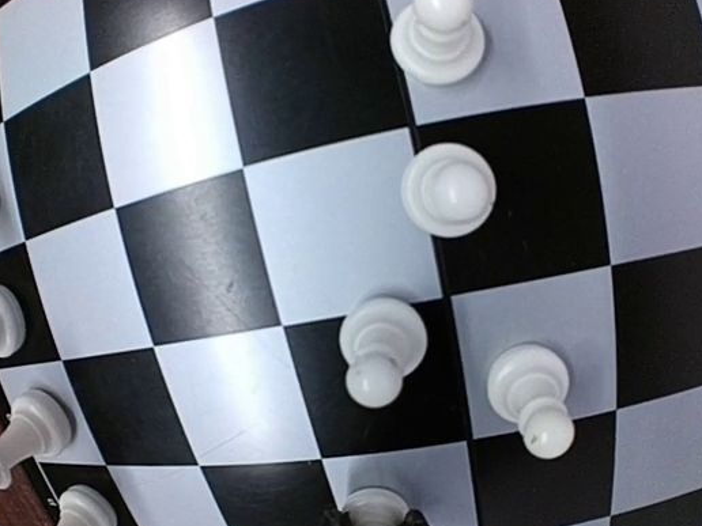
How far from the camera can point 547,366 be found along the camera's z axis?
0.08 m

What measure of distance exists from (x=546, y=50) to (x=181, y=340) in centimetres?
9.2

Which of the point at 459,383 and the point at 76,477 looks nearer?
the point at 459,383

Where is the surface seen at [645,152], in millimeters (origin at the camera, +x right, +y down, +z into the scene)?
(55, -21, 73)

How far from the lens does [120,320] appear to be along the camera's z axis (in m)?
0.10

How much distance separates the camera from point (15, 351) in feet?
0.33

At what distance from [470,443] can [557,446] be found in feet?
0.10

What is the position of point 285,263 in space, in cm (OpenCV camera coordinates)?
(-1.2, 0.0, 8.7)

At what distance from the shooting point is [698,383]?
7.9cm

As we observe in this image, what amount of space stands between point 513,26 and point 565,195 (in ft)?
0.10

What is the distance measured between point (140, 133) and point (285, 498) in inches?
3.44

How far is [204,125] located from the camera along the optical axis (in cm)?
8.4

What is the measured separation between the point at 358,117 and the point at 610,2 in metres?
0.05

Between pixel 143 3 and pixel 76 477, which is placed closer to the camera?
pixel 143 3

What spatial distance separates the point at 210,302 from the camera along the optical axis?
0.298 ft

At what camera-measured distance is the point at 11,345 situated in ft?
0.32

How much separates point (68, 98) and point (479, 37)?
0.287 feet

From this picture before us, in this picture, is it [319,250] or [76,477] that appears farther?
[76,477]

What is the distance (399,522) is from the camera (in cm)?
8.5

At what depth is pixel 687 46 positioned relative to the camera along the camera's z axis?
0.07 meters

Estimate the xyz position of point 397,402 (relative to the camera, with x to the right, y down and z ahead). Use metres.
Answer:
(0.009, 0.028, 0.089)
